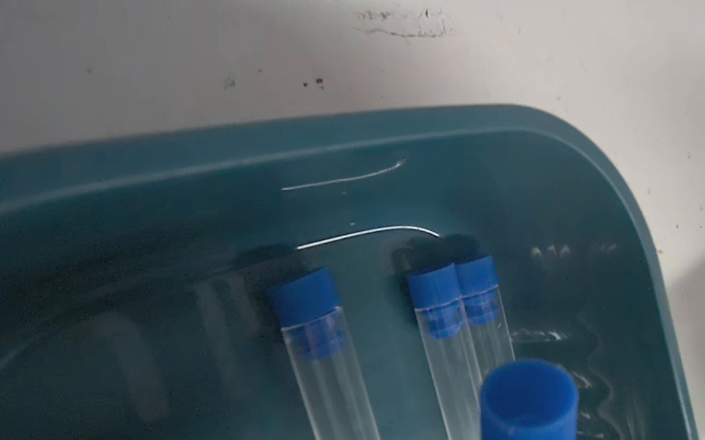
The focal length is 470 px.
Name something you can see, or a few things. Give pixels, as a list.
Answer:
- blue cap (529,417)

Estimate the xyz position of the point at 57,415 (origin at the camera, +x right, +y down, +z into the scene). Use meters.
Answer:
(-0.056, 0.037, 0.118)

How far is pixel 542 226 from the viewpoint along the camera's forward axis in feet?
0.458

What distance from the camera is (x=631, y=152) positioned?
21.5 centimetres

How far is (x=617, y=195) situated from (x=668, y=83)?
0.604ft

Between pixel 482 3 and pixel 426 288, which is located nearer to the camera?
pixel 426 288

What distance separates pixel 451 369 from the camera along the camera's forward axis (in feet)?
0.512

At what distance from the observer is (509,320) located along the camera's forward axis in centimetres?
16.5

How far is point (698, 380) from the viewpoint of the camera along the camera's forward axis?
22.2cm

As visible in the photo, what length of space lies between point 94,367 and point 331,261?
5.5 centimetres

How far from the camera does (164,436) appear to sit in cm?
12.6

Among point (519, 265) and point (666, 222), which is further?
point (666, 222)

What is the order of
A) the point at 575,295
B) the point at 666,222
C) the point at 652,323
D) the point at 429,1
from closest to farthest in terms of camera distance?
the point at 652,323 → the point at 575,295 → the point at 429,1 → the point at 666,222

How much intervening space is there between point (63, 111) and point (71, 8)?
0.023 m

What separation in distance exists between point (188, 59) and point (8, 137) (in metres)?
0.038

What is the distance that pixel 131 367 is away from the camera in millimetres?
124

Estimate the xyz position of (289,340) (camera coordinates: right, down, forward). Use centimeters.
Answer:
(-1.5, 3.1, 13.8)

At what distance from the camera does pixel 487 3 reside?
183 millimetres
